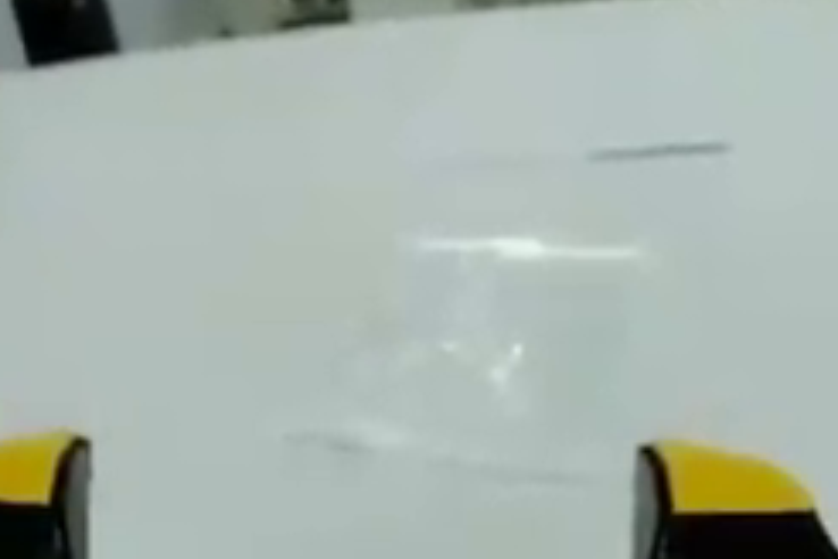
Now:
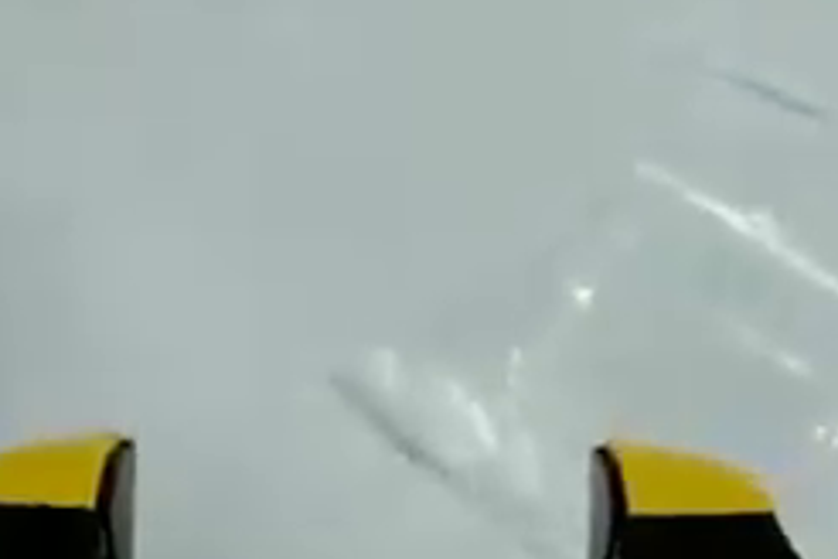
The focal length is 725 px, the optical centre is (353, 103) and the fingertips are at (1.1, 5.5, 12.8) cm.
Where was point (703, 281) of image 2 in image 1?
[499, 299]
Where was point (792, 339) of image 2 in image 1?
[575, 316]
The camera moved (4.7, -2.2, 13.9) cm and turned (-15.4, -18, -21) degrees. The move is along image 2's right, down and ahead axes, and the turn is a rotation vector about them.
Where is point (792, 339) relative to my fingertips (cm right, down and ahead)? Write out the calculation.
Same point in image 1: (575, 316)
Lens distortion: too large to triangulate
Estimated depth ≈ 25.8 cm
Right of the camera ≈ 18.8 cm
Down from the camera ≈ 10.1 cm
Offset = (right, down, depth) - fingertips = (18.8, 10.1, 25.8) - (1.1, 5.5, 12.8) = (17.7, 4.6, 13.0) cm
Between the fingers? no
